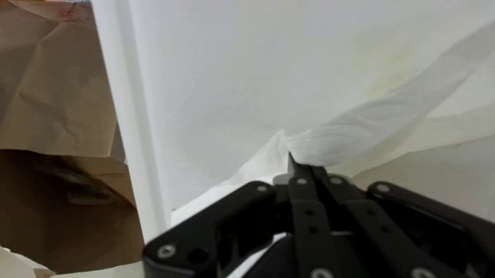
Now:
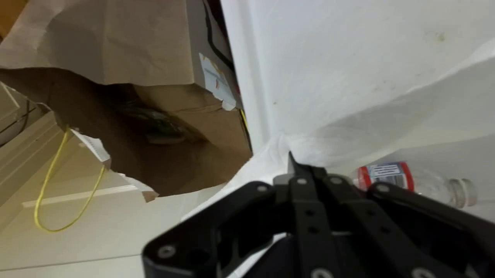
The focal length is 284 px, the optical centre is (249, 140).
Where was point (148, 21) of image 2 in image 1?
[77, 80]
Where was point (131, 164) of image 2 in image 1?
[30, 232]
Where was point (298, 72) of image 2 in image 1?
[201, 180]
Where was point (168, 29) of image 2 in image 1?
[98, 91]
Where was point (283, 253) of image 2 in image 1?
on the gripper
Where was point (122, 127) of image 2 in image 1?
[33, 185]
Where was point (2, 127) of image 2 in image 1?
out of view
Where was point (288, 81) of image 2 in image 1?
[190, 188]
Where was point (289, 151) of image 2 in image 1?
moved
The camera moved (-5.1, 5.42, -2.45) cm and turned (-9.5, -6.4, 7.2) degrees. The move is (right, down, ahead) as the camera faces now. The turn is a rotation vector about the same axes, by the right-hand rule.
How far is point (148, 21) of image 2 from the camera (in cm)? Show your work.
In image 1: (77, 80)
Lens distortion: small
With the camera's turn undone = (77, 80) rotated by (9.5, 6.4, -7.2) degrees = (103, 54)
Disparity in x = 103 - 148 = -45 px
Pixels from centre = 103 - 249 = -146 px
Depth = (focal length * move right - pixels from centre * move ahead) / disparity = (284 * (-5.1) - (-146) * (-2.45)) / (-45) = (-1448.4 - 357.7) / (-45) = -1806.1 / (-45) = 40.1 cm
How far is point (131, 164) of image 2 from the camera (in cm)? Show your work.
In image 1: (30, 232)
Lens distortion: small
With the camera's turn undone = (30, 232) rotated by (9.5, 6.4, -7.2) degrees = (93, 199)
Disparity in x = 93 - 131 = -38 px
Pixels from centre = 93 - 249 = -156 px
Depth = (focal length * move right - pixels from centre * move ahead) / disparity = (284 * (-5.1) - (-156) * (-2.45)) / (-38) = (-1448.4 - 382.2) / (-38) = -1830.6 / (-38) = 48.2 cm
